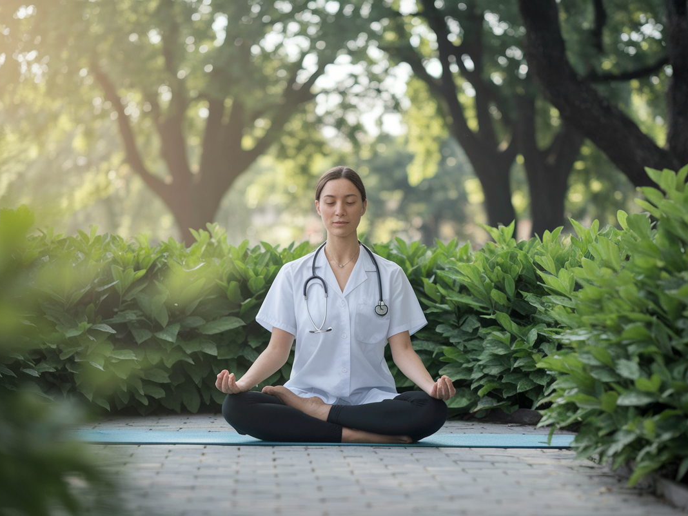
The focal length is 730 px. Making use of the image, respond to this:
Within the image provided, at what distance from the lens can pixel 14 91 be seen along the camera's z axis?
56.5 feet

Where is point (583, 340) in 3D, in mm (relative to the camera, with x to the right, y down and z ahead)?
(1239, 429, 3810)

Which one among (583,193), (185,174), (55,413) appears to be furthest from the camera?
(583,193)

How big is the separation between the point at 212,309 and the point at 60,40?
13037mm

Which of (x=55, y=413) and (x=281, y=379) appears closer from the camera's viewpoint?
(x=55, y=413)

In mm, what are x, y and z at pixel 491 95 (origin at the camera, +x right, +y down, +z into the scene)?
(3910, -4331, 19563)

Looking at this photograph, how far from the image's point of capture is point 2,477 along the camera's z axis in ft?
6.78

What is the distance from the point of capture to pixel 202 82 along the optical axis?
18.3 meters

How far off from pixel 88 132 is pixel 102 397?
57.1ft

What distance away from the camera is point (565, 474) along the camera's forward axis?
3731mm

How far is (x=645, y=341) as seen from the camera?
3.35 metres

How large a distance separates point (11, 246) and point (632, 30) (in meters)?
18.7

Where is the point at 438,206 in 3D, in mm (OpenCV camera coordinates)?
(7082, -3830, 54935)

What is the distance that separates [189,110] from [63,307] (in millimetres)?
20402

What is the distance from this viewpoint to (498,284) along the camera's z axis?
5618mm

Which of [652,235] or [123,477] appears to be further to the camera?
[652,235]

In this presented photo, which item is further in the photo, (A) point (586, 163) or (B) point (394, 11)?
(A) point (586, 163)

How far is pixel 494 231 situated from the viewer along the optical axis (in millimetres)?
6150

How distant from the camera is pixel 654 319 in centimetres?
329

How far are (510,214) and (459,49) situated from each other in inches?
179

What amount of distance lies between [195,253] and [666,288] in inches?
158

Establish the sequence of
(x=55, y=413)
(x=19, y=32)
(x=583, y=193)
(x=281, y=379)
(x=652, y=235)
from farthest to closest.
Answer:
(x=583, y=193)
(x=19, y=32)
(x=281, y=379)
(x=652, y=235)
(x=55, y=413)

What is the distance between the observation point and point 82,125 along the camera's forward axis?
21.6 metres
